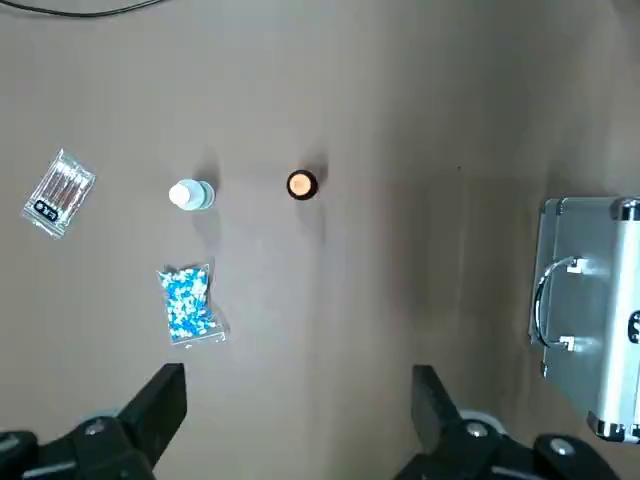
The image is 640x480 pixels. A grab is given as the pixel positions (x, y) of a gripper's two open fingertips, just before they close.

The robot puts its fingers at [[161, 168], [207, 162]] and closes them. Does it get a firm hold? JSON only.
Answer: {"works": false, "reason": "misses"}

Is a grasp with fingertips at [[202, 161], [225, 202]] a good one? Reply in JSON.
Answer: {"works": false, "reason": "misses"}

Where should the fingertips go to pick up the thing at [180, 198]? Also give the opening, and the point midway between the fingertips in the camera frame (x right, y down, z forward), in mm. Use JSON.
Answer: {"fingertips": [[177, 211], [199, 178]], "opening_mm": 59, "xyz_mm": [-195, -74, 567]}

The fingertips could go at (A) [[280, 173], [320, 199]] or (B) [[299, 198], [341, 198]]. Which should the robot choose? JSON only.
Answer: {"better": "A", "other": "finger_hits_object"}

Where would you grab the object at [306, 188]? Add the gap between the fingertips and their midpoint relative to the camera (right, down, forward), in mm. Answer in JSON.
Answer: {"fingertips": [[294, 201], [311, 166]], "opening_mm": 57, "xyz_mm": [-27, -90, 568]}

